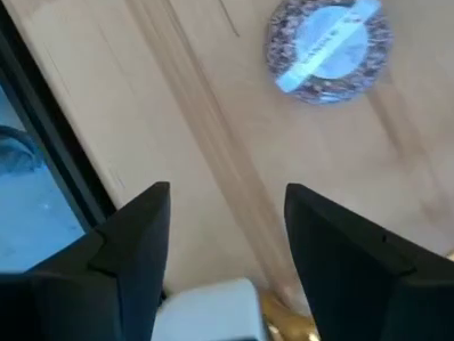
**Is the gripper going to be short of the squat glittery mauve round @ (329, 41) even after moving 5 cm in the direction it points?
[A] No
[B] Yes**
[B] Yes

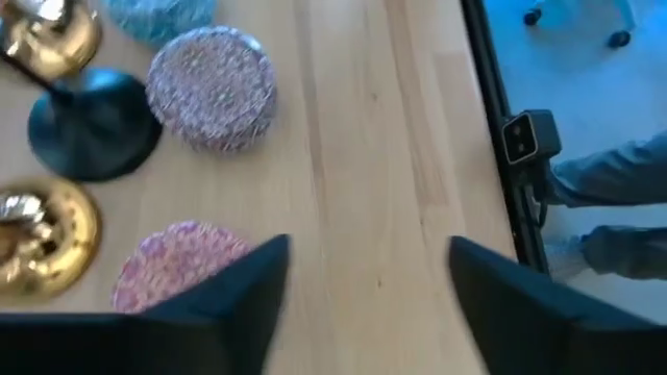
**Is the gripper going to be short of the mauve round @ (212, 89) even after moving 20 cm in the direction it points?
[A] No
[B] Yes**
[A] No

